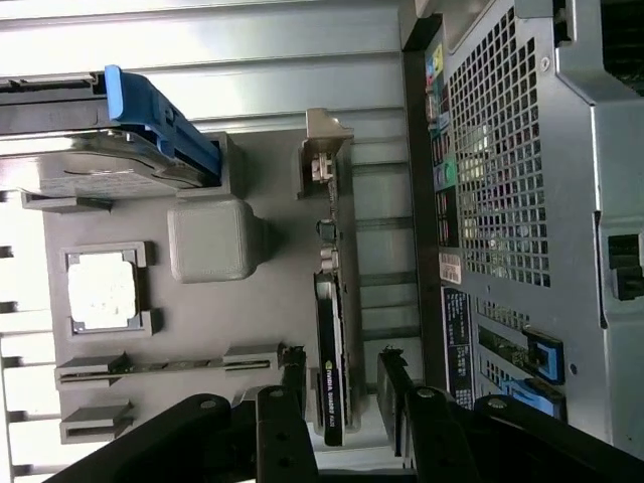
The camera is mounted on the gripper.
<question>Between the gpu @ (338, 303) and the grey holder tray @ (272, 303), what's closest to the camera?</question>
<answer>The gpu.</answer>
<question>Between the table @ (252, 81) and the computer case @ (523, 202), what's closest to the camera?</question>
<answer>The computer case.</answer>
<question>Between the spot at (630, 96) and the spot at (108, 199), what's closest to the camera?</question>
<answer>The spot at (630, 96).</answer>
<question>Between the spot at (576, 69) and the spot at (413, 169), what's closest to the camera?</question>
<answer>The spot at (576, 69).</answer>
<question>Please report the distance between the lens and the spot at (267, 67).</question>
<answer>11.2 in.</answer>
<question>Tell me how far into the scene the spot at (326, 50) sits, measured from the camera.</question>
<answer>11.1 in.</answer>
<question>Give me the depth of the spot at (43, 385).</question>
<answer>11.3 in.</answer>
